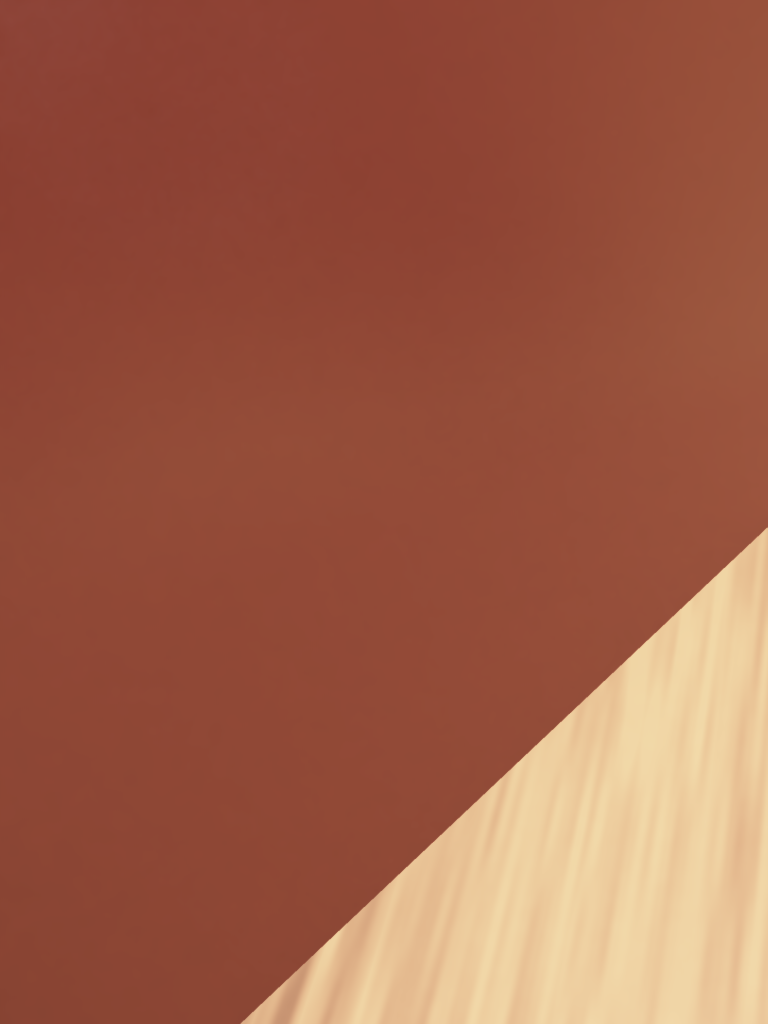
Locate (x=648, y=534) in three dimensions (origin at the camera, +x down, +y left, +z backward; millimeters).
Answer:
(5, -58, -353)

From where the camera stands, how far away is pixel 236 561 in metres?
0.244

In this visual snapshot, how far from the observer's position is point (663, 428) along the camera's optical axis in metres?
0.339

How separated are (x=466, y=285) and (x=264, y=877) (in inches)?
4.34

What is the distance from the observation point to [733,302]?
1.123 feet

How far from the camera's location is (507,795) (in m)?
0.337

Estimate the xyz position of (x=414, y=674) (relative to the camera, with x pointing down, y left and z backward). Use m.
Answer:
(0.030, -0.006, -0.298)

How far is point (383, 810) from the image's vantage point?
308 mm

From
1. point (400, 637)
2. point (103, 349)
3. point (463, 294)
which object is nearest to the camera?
point (103, 349)

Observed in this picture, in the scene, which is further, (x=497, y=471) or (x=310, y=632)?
(x=497, y=471)

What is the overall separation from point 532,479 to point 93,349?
120 mm

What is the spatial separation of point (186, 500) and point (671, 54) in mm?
126

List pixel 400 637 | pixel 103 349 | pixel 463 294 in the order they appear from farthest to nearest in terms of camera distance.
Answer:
pixel 400 637 → pixel 463 294 → pixel 103 349

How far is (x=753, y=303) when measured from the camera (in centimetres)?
35.0

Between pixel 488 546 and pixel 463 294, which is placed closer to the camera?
pixel 463 294

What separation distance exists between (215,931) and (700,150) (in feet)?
0.562

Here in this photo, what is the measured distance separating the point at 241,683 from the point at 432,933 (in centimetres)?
8.2

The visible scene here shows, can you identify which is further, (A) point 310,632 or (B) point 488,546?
(B) point 488,546

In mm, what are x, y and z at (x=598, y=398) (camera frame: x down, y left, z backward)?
(-22, -42, -312)

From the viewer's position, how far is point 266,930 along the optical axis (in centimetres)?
29.1

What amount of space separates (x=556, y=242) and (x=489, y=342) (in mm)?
22

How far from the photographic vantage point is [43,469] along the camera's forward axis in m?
0.207

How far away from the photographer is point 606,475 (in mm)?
327
